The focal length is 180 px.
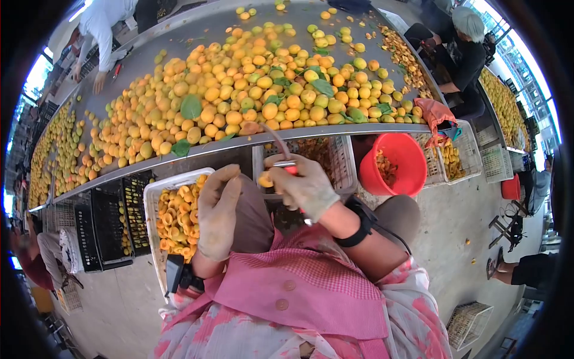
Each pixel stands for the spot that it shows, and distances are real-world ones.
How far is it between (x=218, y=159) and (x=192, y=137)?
45.0 centimetres

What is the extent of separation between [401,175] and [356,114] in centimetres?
57.0

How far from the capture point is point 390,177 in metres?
0.868

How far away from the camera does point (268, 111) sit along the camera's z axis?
446mm

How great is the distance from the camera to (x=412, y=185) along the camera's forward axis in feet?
2.198

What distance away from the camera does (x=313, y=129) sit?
453 mm

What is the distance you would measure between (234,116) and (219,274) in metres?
0.370

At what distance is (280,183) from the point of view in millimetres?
288

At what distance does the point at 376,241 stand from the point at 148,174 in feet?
3.663

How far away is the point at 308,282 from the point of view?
0.810 feet

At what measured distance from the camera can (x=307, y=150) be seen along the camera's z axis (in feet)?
2.935

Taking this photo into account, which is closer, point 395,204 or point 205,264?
point 205,264

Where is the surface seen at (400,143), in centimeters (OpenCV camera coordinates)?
(51.5, -21.3, 69.4)

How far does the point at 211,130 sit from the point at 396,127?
54.3cm

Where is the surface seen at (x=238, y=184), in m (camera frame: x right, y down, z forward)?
(-0.071, -0.009, 0.267)

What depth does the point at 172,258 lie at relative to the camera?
0.239 meters

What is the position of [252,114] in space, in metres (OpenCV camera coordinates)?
(-0.087, -0.199, 0.448)

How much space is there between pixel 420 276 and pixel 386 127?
408mm

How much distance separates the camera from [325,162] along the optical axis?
2.893 ft

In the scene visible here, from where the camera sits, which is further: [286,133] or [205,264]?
[286,133]
